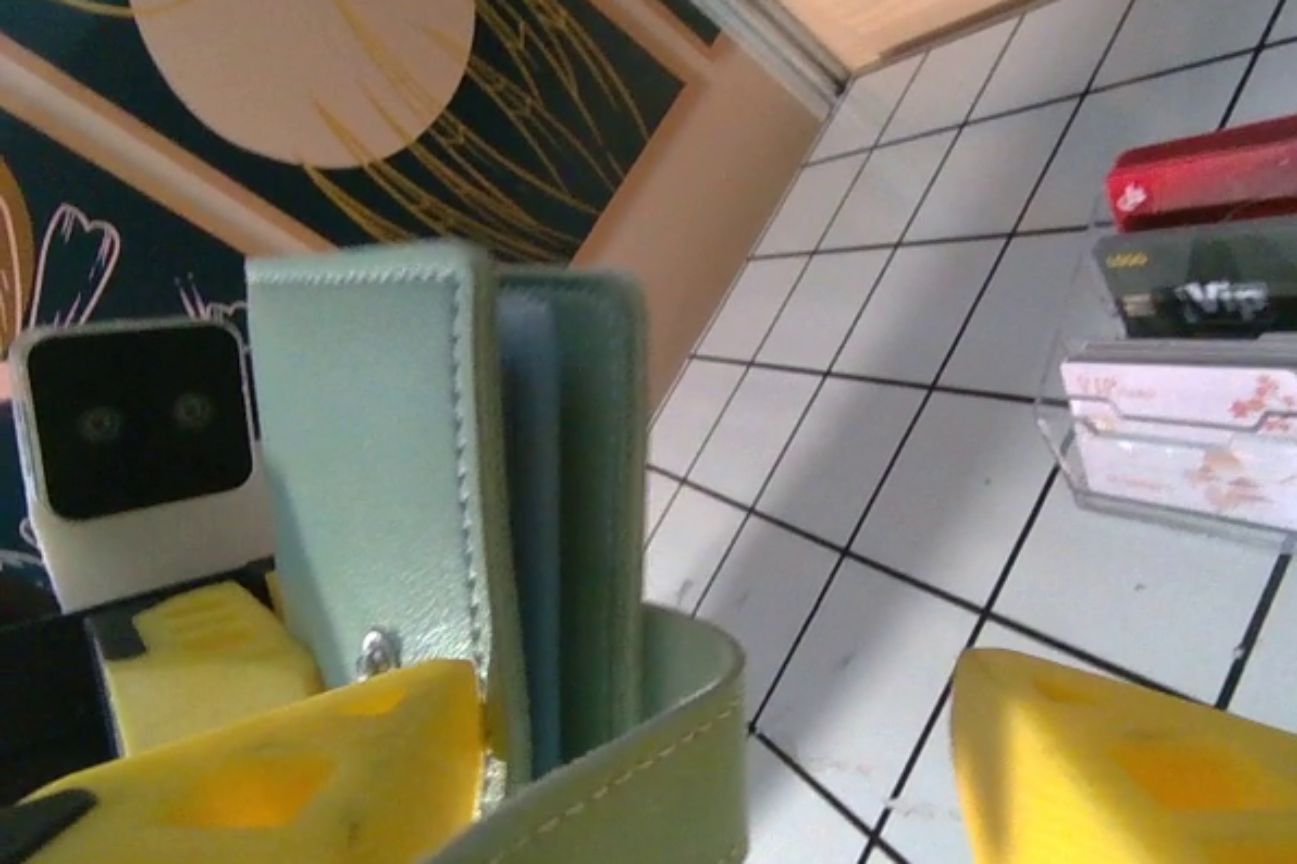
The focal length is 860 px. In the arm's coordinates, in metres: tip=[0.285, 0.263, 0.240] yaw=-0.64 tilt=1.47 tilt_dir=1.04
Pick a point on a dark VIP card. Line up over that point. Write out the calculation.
Dark VIP card: pixel (1245, 279)
Going straight down, the gripper lands at: (714, 698)
Offset right in the picture ≈ 0.083 m
Offset up in the picture ≈ 0.197 m
Picture right, in the arm's axes = (cos(yaw), sin(yaw)) = (cos(-0.64), sin(-0.64)) = (0.802, -0.597)
Picture up, in the arm's axes = (-sin(yaw), cos(yaw)) = (0.597, 0.802)
Move = offset right × picture right + offset up × picture up = 0.083 × (0.802, -0.597) + 0.197 × (0.597, 0.802) = (0.184, 0.108) m
Target = tip + move = (0.285, 0.263) + (0.184, 0.108) = (0.469, 0.371) m
Length of the move = √(0.184² + 0.108²) = 0.213 m
Lined up before the move (within 0.02 m)? 0.213 ≥ 0.02, so no
